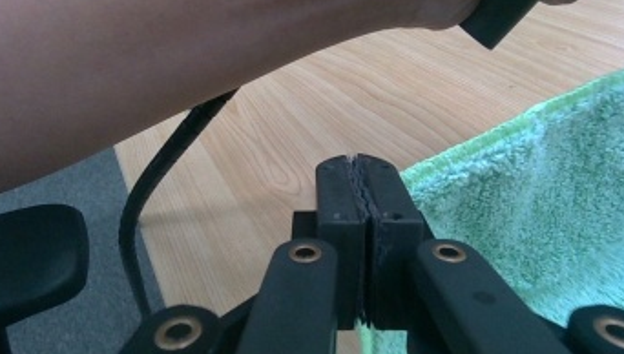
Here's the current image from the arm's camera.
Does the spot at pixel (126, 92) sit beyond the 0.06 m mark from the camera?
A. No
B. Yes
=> B. Yes
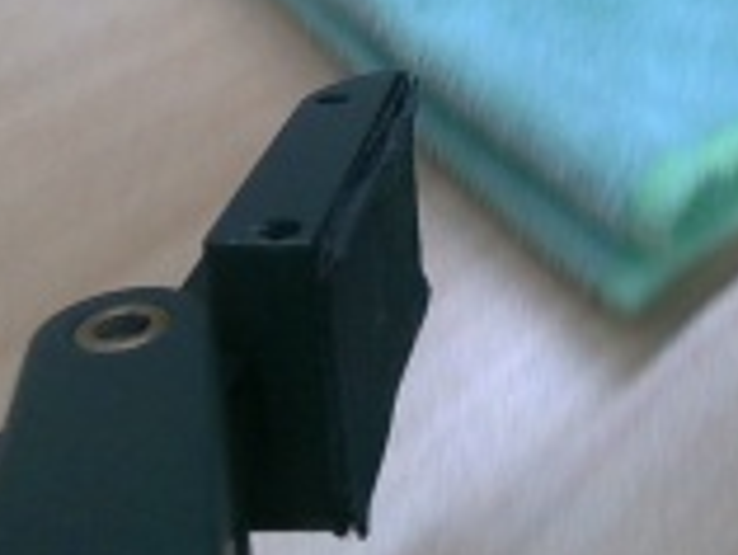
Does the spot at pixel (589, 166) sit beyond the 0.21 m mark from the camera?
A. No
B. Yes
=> A. No
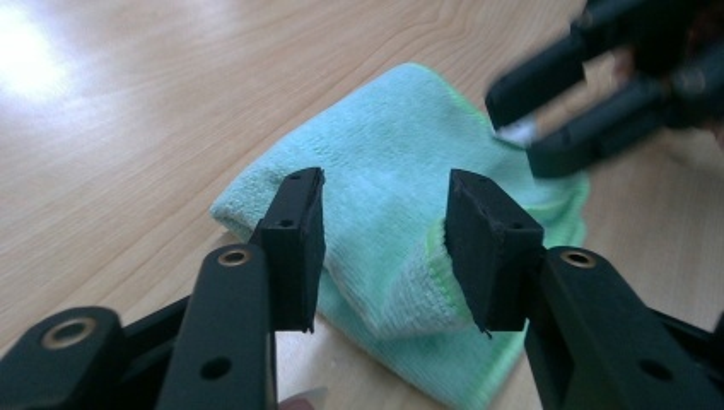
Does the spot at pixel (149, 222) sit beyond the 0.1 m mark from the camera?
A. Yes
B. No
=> A. Yes
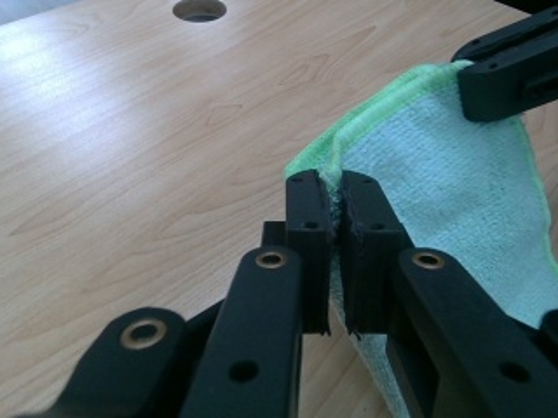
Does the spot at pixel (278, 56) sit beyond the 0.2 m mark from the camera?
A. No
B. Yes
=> B. Yes
